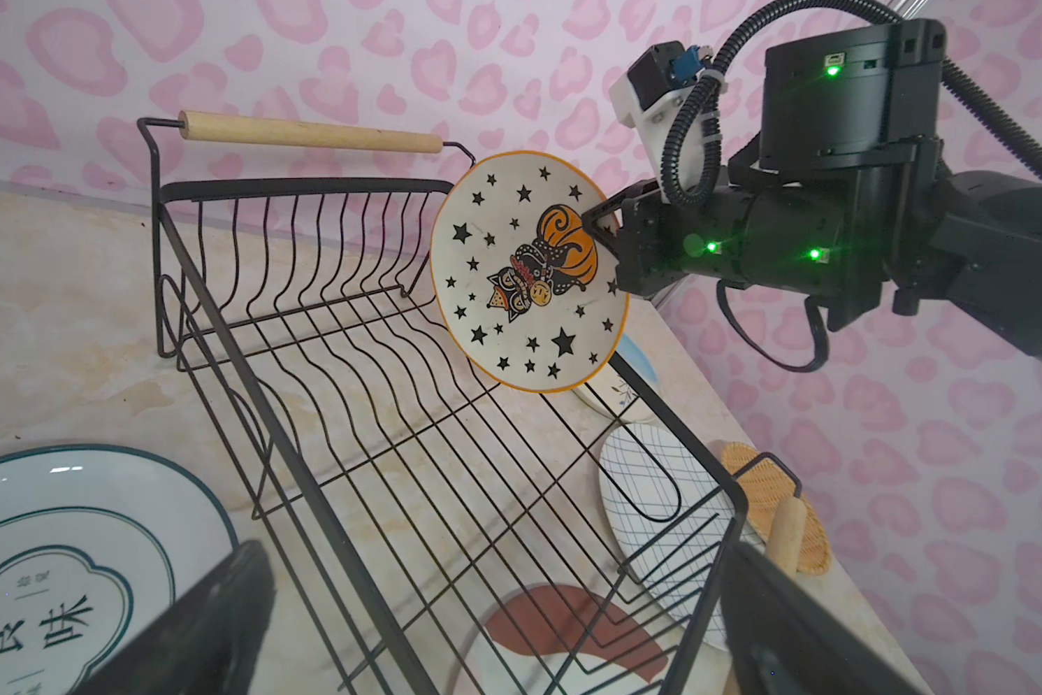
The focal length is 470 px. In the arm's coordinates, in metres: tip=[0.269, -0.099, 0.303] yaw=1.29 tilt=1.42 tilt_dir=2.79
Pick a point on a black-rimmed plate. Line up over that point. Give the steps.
Black-rimmed plate: at (20, 572)
Spot straight below the gripper: below the image
Offset right in the image ≈ -0.159 m
Offset up in the image ≈ 0.093 m
Image right, in the arm's axes = (cos(yaw), sin(yaw)) = (cos(1.29), sin(1.29)) = (0.277, 0.961)
Image up, in the arm's axes = (-sin(yaw), cos(yaw)) = (-0.961, 0.277)
Move = offset right · image right + offset up · image up = -0.159 · (0.277, 0.961) + 0.093 · (-0.961, 0.277) = (-0.133, -0.127) m
Goal = tip + move = (0.269, -0.099) + (-0.133, -0.127) = (0.136, -0.226) m
Length of the move = √((-0.133)² + (-0.127)²) = 0.184 m
Lined up before the move (within 0.02 m)? 0.184 ≥ 0.02, so no
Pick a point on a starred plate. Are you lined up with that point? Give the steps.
Starred plate: at (520, 273)
Spot straight below the gripper: below the image
Offset right in the image ≈ 0.102 m
Offset up in the image ≈ 0.344 m
Image right, in the arm's axes = (cos(yaw), sin(yaw)) = (cos(1.29), sin(1.29)) = (0.277, 0.961)
Image up, in the arm's axes = (-sin(yaw), cos(yaw)) = (-0.961, 0.277)
Move = offset right · image right + offset up · image up = 0.102 · (0.277, 0.961) + 0.344 · (-0.961, 0.277) = (-0.302, 0.193) m
Goal = tip + move = (0.269, -0.099) + (-0.302, 0.193) = (-0.033, 0.094) m
Length of the move = √((-0.302)² + 0.193²) = 0.358 m
Lined up (within 0.02 m)? 0.358 ≥ 0.02, so no
